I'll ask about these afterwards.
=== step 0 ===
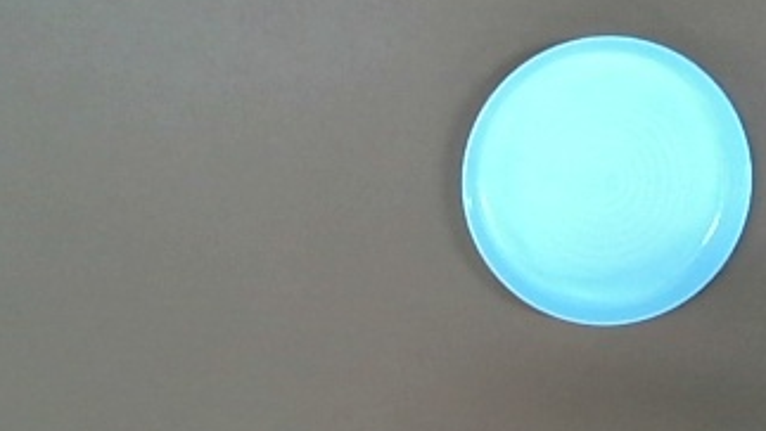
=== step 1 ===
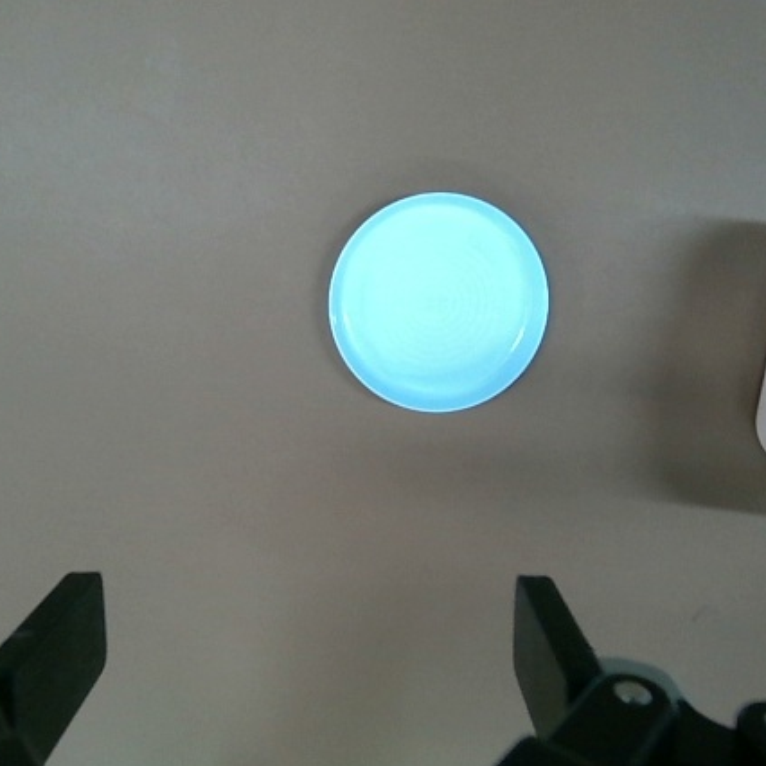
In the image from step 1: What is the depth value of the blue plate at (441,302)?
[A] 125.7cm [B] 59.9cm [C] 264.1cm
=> [B] 59.9cm
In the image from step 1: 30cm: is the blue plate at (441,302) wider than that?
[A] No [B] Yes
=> [A] No
